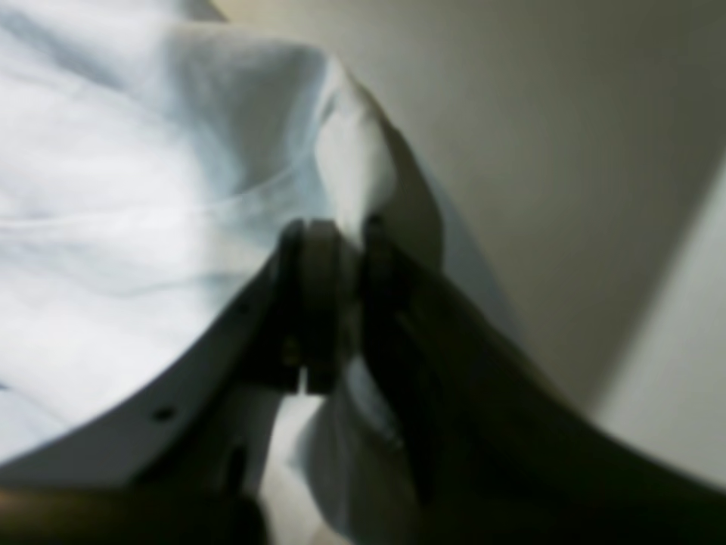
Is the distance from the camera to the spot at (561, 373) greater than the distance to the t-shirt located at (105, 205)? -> no
